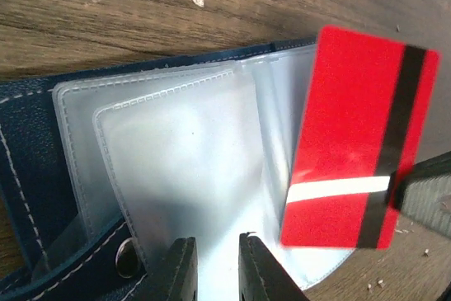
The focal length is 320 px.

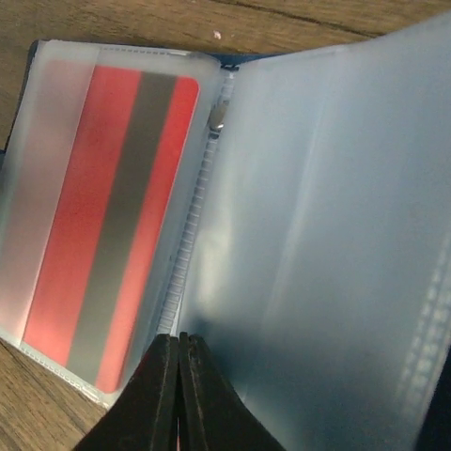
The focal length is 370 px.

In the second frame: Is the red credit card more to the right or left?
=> left
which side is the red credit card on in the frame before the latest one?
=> right
